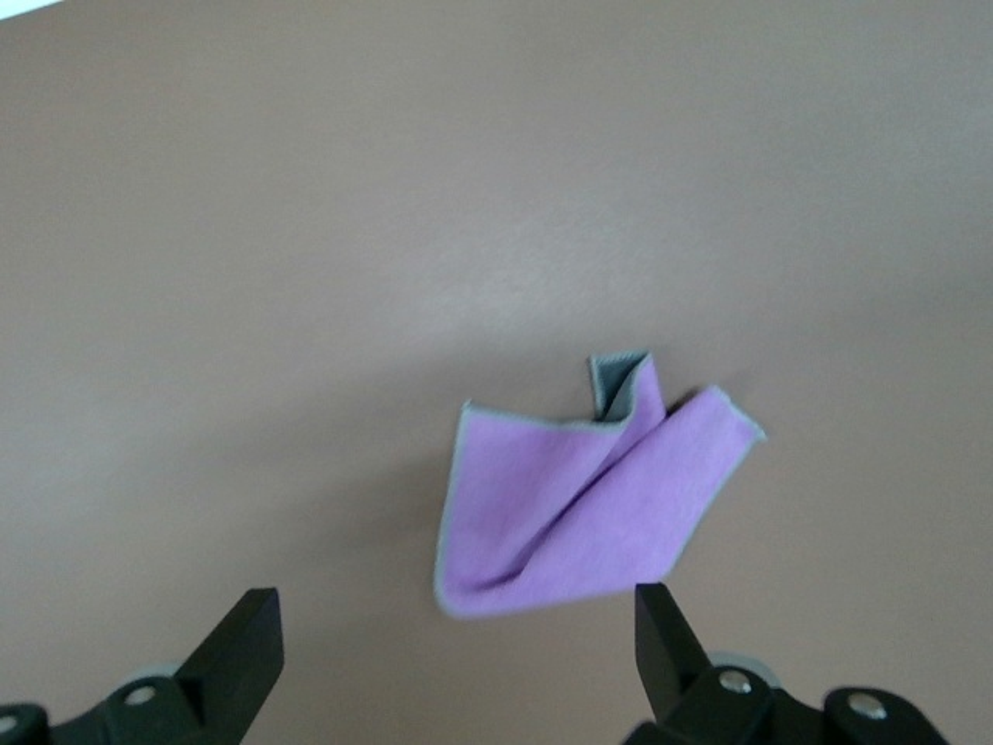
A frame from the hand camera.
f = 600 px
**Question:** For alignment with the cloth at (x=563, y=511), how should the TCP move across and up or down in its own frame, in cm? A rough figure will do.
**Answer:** right: 6, down: 7

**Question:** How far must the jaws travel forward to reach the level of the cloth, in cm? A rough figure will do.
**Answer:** 25

